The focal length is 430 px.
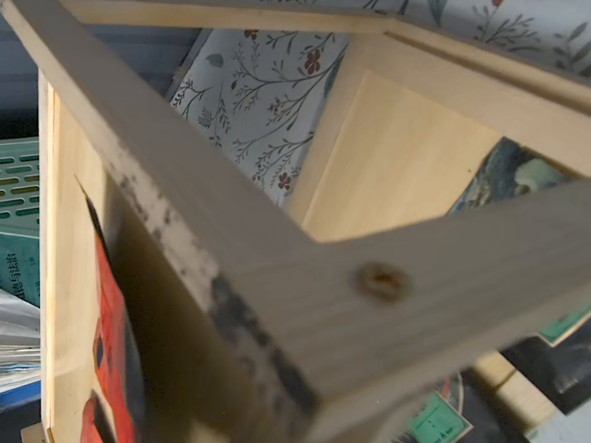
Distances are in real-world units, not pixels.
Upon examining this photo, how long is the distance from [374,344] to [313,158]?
278 mm

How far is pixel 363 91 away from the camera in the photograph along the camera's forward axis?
0.295 meters

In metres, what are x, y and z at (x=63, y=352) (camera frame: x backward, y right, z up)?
(-0.215, -0.127, -0.069)

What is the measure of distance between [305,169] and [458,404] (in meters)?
0.161

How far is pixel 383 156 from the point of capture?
0.292m

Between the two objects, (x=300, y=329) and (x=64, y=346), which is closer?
(x=300, y=329)

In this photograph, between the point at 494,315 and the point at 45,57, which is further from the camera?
the point at 45,57

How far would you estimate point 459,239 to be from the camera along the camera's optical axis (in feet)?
0.264

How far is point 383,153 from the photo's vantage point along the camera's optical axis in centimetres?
29.2

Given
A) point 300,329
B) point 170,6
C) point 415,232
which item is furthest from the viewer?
point 170,6

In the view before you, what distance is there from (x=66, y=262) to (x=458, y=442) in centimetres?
23.0

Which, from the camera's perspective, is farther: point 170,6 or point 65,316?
point 65,316

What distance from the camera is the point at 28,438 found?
0.941 ft

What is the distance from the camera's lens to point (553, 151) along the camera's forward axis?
23.3cm

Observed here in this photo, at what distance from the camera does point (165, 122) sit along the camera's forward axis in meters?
0.085

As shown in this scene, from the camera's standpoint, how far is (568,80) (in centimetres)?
23.2

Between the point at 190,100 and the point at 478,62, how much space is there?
29.6 cm

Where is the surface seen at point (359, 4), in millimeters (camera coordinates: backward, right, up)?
(-313, 36, 131)

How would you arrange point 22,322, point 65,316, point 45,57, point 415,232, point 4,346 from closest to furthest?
point 415,232 < point 45,57 < point 65,316 < point 4,346 < point 22,322

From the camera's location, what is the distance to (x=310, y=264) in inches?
2.47

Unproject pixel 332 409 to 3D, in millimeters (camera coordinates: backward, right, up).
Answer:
(-47, 3, -18)

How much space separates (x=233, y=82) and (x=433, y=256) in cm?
37.0

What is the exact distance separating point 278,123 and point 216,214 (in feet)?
1.057
